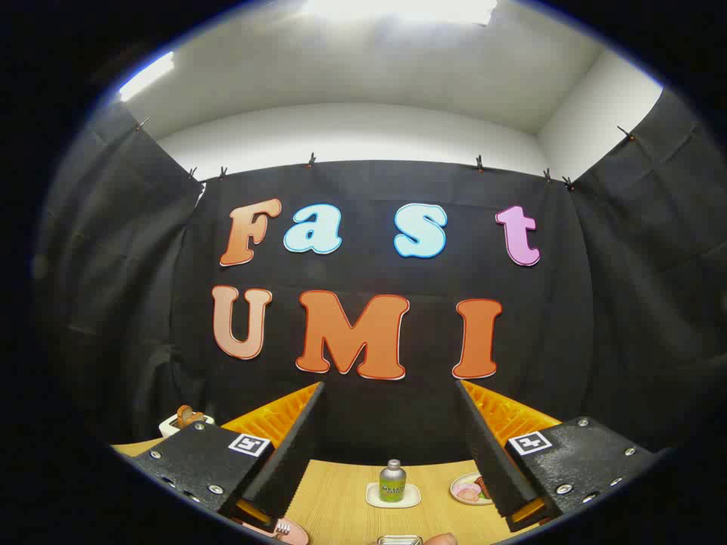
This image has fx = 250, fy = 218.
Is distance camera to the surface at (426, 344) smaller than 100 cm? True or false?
true
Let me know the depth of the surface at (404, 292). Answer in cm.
76.3 cm
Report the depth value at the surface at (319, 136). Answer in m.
1.674 m
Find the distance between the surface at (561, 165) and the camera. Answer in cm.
148.3 cm
